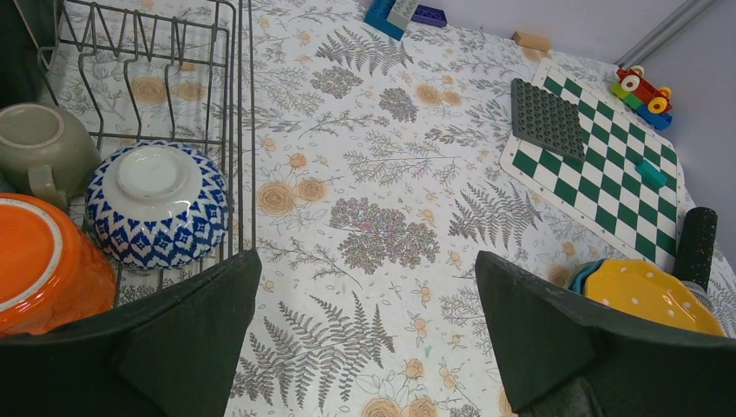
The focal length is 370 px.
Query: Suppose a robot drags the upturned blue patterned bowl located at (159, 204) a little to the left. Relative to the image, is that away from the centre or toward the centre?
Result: away from the centre
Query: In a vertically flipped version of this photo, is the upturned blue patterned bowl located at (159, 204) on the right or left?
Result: left
